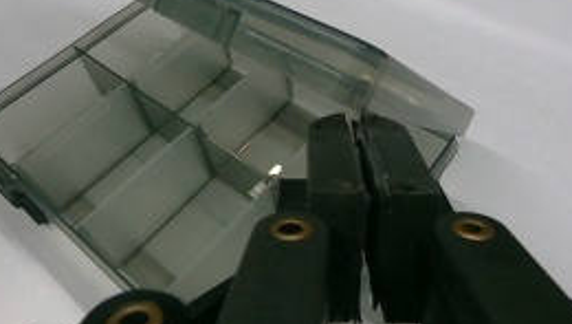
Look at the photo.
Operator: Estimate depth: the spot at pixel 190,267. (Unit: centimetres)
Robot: 17.8 cm
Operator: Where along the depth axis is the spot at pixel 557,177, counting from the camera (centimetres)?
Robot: 22.9 cm
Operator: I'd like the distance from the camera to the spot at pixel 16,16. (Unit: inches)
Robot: 13.6 in
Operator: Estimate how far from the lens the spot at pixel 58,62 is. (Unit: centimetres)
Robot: 25.6 cm
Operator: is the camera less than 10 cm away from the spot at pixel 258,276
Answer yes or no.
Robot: yes
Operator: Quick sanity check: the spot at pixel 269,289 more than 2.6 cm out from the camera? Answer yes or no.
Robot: yes
